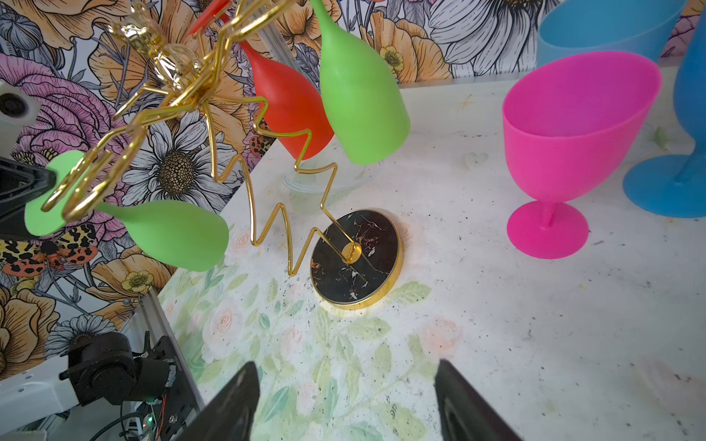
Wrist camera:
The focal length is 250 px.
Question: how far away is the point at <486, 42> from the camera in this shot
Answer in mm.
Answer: approx. 444 mm

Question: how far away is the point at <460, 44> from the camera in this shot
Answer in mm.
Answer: approx. 470 mm

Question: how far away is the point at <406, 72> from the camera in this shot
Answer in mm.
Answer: approx. 583 mm

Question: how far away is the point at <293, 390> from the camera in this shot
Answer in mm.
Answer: approx. 345 mm

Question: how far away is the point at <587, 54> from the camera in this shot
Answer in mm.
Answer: approx. 184 mm

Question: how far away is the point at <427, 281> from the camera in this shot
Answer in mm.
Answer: approx. 328 mm

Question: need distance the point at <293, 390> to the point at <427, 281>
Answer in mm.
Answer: approx. 232 mm

